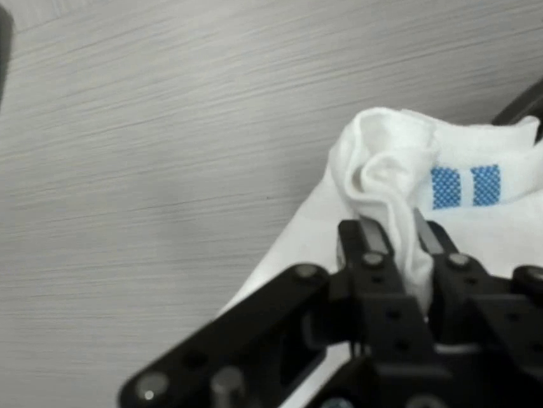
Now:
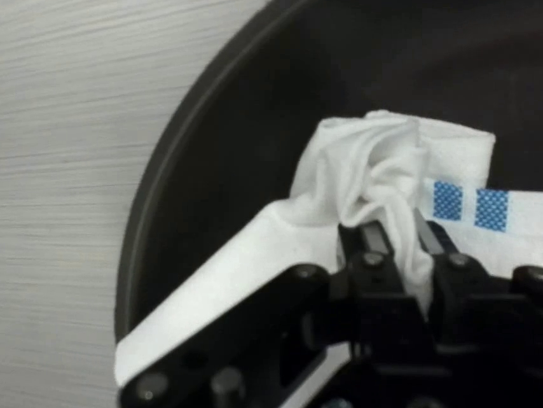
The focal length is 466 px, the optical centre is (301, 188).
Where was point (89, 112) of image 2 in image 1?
[293, 154]
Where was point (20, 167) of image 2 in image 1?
[220, 207]
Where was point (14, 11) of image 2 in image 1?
[219, 73]
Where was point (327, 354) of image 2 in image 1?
moved
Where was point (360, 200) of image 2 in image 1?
moved
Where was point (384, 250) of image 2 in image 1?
on the gripper
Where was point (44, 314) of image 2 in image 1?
hidden
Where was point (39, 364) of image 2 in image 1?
hidden
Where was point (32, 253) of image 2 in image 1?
[229, 281]
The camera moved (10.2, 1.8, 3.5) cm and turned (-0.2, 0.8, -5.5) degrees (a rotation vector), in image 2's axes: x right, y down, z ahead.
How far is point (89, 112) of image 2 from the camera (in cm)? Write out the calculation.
Same point in image 1: (293, 154)
Lens distortion: small
With the camera's turn undone = (293, 154) rotated by (0.2, -0.8, 5.5) degrees = (290, 151)
Disparity in x = 290 - 89 = 201 px
Pixels from centre = 290 - 301 = -11 px
Depth = (focal length * move right - pixels from centre * move ahead) / disparity = (466 * 10.2 - (-11) * 3.5) / 201 = (4753.2 - (-38.5)) / 201 = 4791.7 / 201 = 23.8 cm
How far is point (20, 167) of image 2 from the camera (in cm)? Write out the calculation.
Same point in image 1: (220, 207)
Lens distortion: small
With the camera's turn undone = (220, 207) rotated by (0.2, -0.8, 5.5) degrees = (212, 197)
Disparity in x = 212 - 20 = 192 px
Pixels from centre = 212 - 301 = -89 px
Depth = (focal length * move right - pixels from centre * move ahead) / disparity = (466 * 10.2 - (-89) * 3.5) / 192 = (4753.2 - (-311.5)) / 192 = 5064.7 / 192 = 26.4 cm
